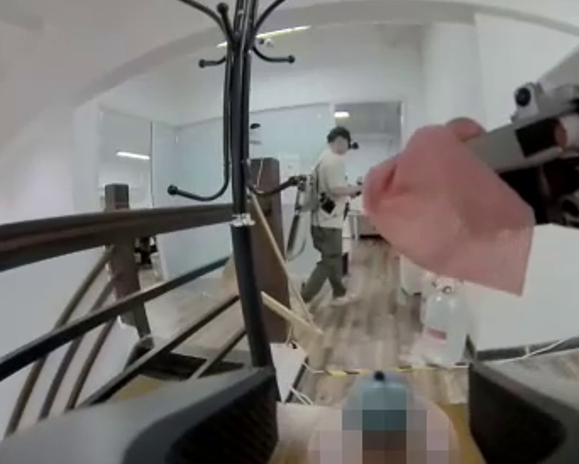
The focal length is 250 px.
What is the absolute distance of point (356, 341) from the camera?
1.728m

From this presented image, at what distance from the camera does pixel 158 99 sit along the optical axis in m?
3.421

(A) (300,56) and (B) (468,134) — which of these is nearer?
(B) (468,134)

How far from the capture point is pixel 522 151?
11.1cm

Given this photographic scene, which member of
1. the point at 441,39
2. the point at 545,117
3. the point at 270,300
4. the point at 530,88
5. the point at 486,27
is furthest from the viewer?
the point at 441,39

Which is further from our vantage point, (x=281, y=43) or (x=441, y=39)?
(x=281, y=43)

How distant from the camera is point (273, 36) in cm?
282.9

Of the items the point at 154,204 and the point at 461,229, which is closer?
the point at 461,229

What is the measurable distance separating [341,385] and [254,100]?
11.212 feet

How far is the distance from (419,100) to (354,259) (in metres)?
2.643

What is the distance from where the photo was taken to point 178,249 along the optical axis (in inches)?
157.30

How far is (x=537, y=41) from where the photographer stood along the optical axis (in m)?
0.808

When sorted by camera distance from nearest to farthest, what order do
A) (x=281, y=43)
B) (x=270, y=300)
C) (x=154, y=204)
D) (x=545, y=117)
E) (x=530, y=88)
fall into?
(x=545, y=117)
(x=530, y=88)
(x=270, y=300)
(x=281, y=43)
(x=154, y=204)

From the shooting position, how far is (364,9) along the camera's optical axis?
1.178 metres

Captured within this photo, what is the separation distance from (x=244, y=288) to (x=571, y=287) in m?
1.783

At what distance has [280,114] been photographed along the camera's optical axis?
10.821ft

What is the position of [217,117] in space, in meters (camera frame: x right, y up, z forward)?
(-1.063, 1.584, 3.575)

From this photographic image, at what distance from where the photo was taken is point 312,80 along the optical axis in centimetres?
306.8

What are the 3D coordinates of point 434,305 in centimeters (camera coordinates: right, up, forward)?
(86.6, -46.1, 134.2)

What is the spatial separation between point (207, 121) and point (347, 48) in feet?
7.042

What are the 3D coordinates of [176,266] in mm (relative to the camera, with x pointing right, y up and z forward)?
(-1756, -513, 4025)

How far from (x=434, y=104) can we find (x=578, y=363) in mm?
2607

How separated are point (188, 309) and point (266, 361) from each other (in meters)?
2.543
